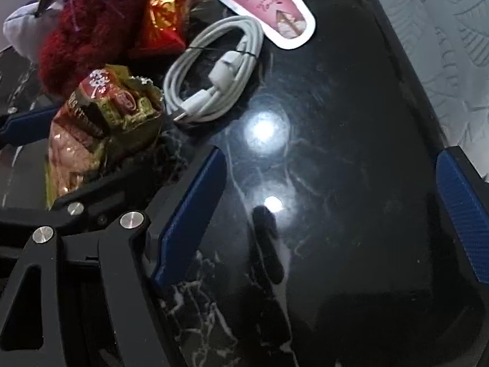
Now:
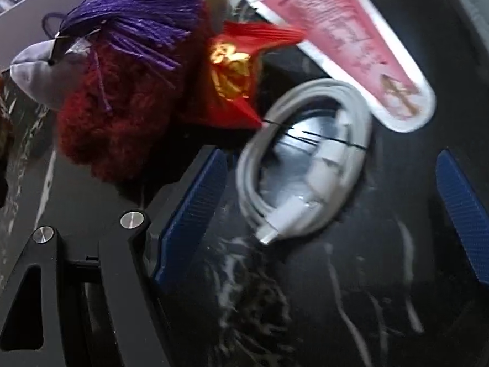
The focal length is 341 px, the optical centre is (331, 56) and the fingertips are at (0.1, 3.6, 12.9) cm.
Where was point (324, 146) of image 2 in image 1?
[225, 54]
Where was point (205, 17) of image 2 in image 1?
out of view
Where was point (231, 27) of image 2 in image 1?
out of view
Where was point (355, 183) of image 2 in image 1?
[247, 81]
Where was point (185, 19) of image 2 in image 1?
out of view
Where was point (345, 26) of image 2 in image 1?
out of view
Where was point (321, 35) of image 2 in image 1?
out of view
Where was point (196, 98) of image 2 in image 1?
[140, 38]
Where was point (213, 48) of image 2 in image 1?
out of view
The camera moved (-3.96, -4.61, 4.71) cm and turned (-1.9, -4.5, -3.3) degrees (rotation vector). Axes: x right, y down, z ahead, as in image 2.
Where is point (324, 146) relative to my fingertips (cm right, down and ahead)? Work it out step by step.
Match in image 1: (225, 54)
Lens distortion: small
With the camera's turn undone = (225, 54) rotated by (1.9, 4.5, 3.3) degrees = (254, 38)
Shift in y = 38 - 146 = -108 px
Pixels from centre = 38 - 56 = -18 px
Depth = (focal length × move down - pixels from centre × move ahead) / shift = (341 × (-4.61) - (-18) × 4.71) / (-108) = (-1572.01 - (-84.78)) / (-108) = -1487.23 / (-108) = 13.8 cm
Right of the camera = (x - centre x) × depth / focal length = (324 - 331) × 13.8 / 341 = -0.3 cm
Down from the camera = (y - centre y) × depth / focal length = (146 - 56) × 13.8 / 341 = 3.6 cm
Offset = (right, down, depth) - fingertips = (-0.3, 3.6, 13.8) - (0.1, 3.6, 12.9) = (-0.4, 0.0, 0.9) cm
Between the fingers? maybe
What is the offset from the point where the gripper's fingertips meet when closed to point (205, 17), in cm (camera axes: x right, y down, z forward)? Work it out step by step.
Match in image 1: out of view, so can't triangulate
Depth ≈ 15.2 cm
Right of the camera ≈ -5.9 cm
Down from the camera ≈ -1.8 cm
Offset = (right, down, depth) - fingertips = (-5.9, -1.8, 15.2) - (0.1, 3.6, 12.9) = (-6.0, -5.4, 2.3) cm
Between the fingers? no
